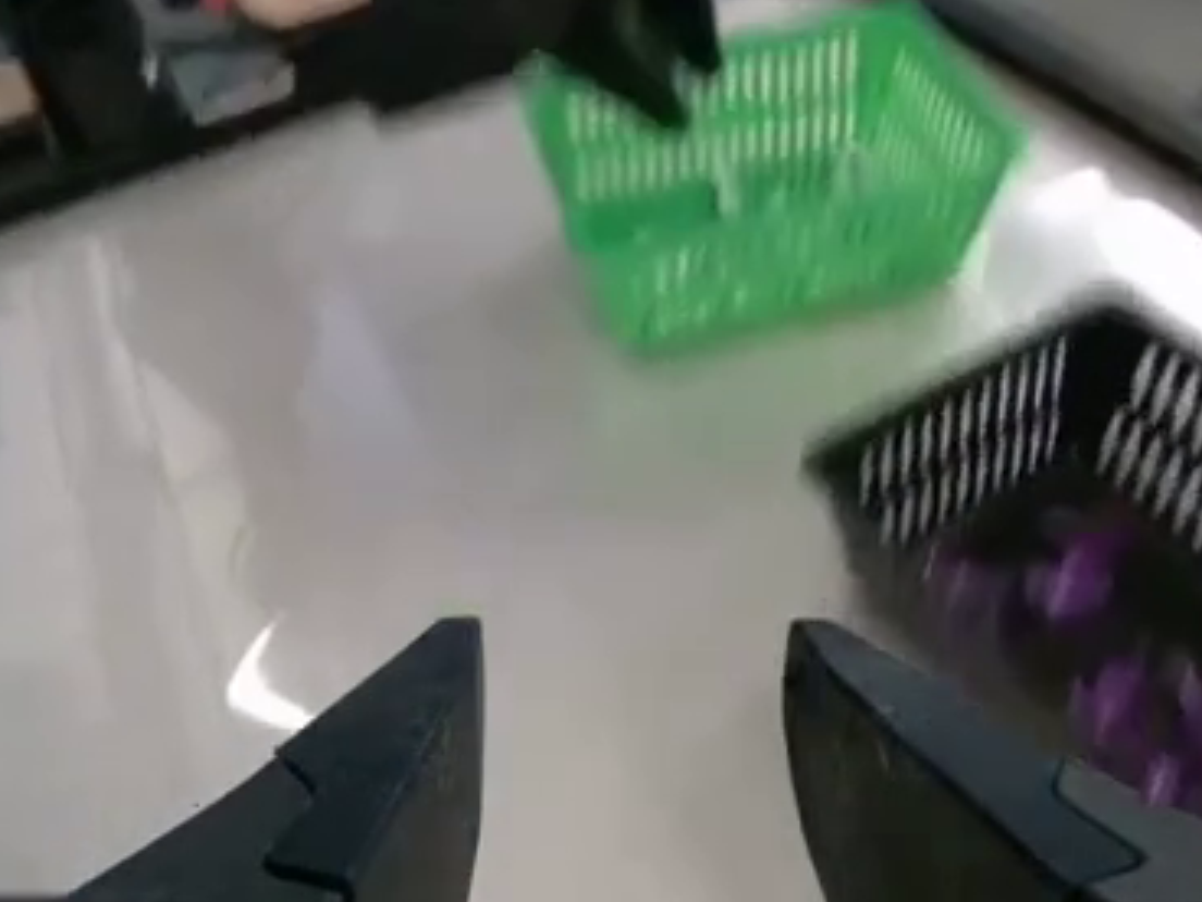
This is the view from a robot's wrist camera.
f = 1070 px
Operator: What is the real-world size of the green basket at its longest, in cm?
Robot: 16.5 centimetres.
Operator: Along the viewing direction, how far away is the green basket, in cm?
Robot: 33.6 centimetres.
